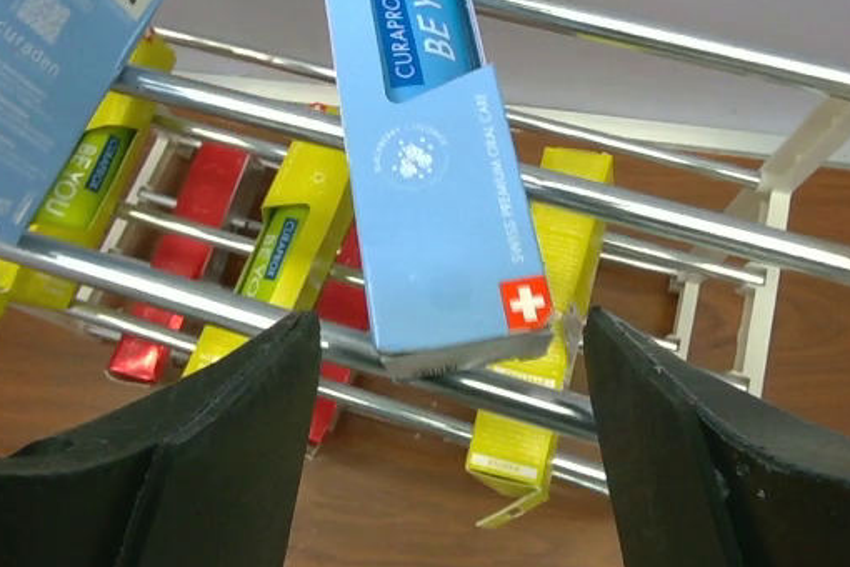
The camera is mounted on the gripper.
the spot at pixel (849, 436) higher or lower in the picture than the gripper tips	Lower
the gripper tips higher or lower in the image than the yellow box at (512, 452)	Higher
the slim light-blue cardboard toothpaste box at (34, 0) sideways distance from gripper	Left by 10.3 centimetres
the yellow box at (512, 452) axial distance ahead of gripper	2.4 centimetres
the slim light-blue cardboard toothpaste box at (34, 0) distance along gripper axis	6.7 centimetres
